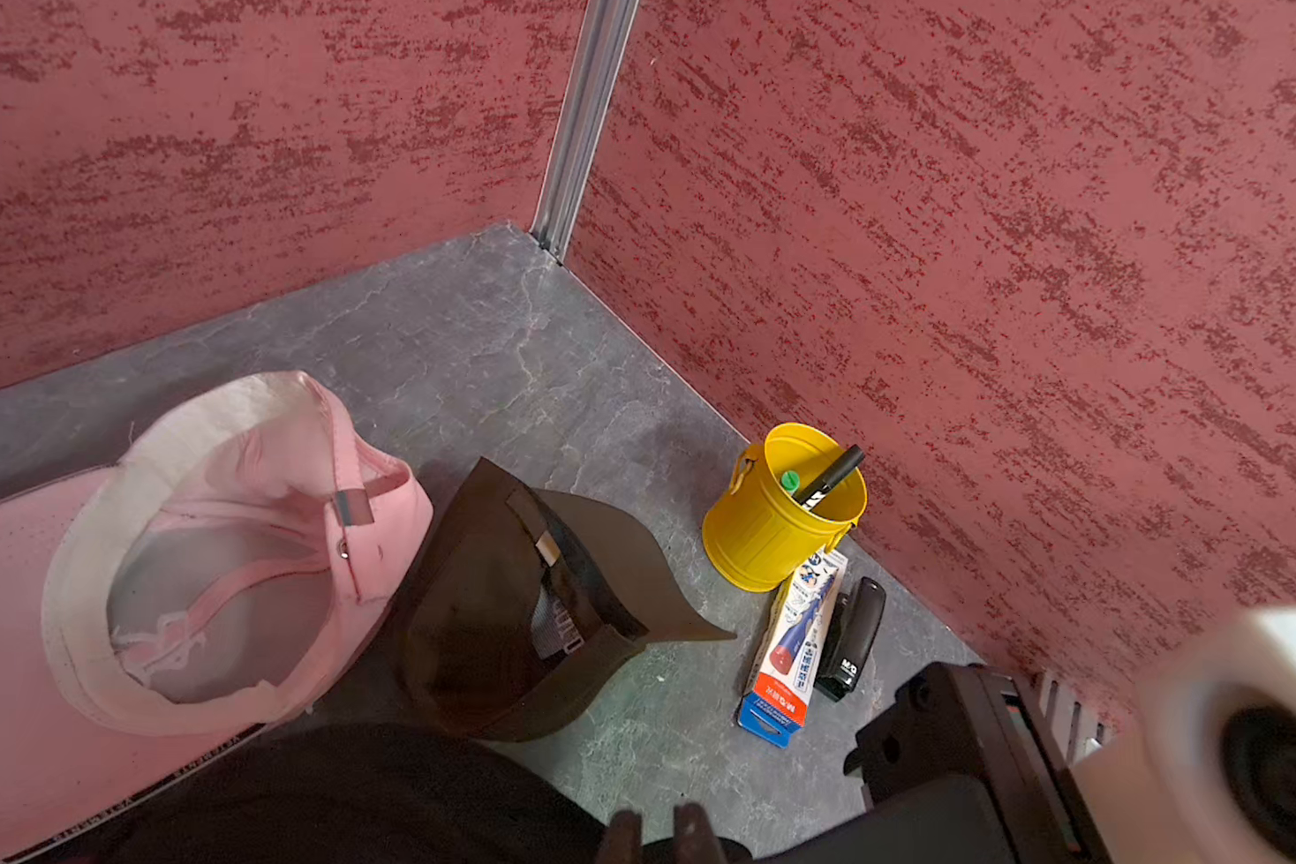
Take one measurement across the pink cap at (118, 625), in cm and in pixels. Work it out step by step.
Real span ≈ 16.6 cm
Opposite edges: (46, 485), (192, 769)
Span in pixels = √((192 − 46)² + (769 − 485)²) = 319 px
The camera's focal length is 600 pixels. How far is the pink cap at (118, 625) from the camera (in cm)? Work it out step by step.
Depth = focal length × real span / span in pixels = 600 × 16.6 / 319 = 31.2 cm
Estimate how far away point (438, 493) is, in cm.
46.6
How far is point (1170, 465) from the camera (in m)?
0.48
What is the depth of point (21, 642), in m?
0.30
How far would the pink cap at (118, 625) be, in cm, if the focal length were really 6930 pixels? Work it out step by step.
Depth = focal length × real span / span in pixels = 6930 × 16.6 / 319 = 360.6 cm
